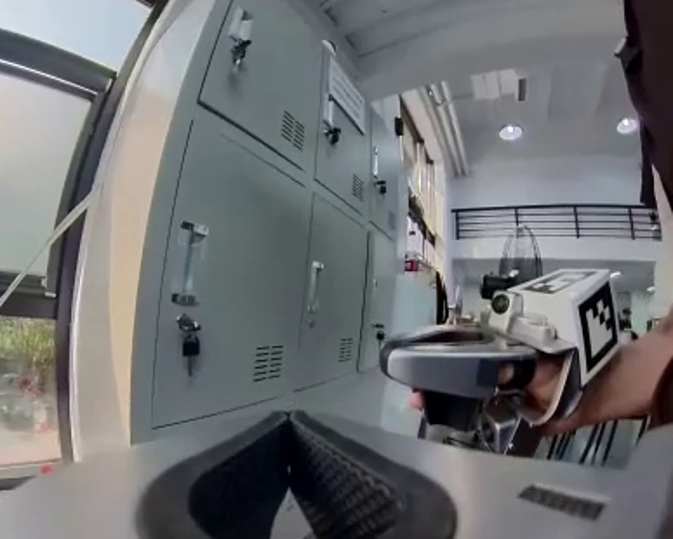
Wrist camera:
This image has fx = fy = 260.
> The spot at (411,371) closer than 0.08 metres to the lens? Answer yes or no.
no
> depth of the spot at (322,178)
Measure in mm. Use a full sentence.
The spot at (322,178) has a depth from the camera of 589 millimetres.
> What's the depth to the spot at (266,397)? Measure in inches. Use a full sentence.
The spot at (266,397) lies at roughly 17.0 inches from the camera.
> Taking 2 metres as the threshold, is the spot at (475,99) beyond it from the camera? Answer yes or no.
yes
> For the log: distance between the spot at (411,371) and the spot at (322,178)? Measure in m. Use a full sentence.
From the spot at (411,371) to the spot at (322,178) it is 0.513 metres.
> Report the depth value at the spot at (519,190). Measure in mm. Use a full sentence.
From where the picture was taken, the spot at (519,190) is about 5496 millimetres away.
